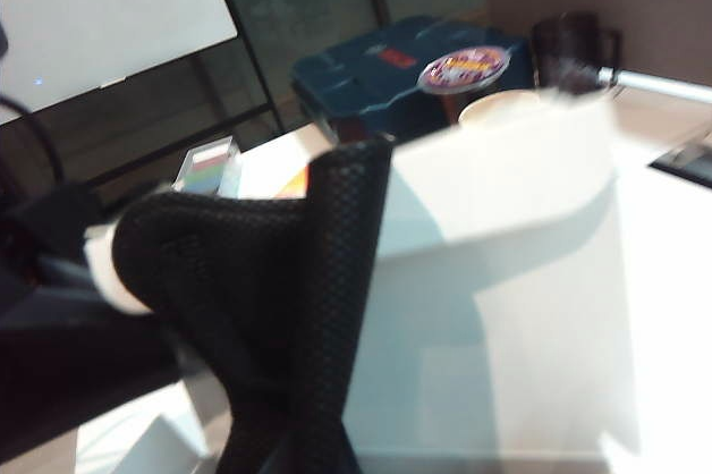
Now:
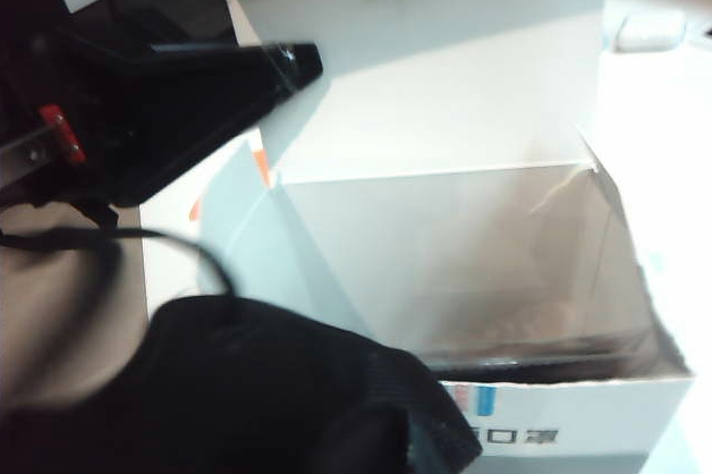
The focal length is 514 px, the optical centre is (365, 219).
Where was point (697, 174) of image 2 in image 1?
[639, 298]
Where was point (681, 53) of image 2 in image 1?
[624, 181]
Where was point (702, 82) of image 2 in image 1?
[643, 209]
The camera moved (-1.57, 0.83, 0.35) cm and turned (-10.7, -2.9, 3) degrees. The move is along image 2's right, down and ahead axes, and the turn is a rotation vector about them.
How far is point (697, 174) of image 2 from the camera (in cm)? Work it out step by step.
Same point in image 1: (639, 298)
Lens distortion: small
With the camera's turn undone = (639, 298) rotated by (10.7, 2.9, -3) degrees = (672, 187)
Parallax in x = 672 - 697 = -25 px
Pixels from centre = 672 - 365 = 307 px
Depth = (focal length * move right - pixels from centre * move ahead) / parallax = (514 * (-1.57) - 307 * 0.35) / (-25) = (-806.98 - 107.45) / (-25) = -914.43 / (-25) = 36.6 cm
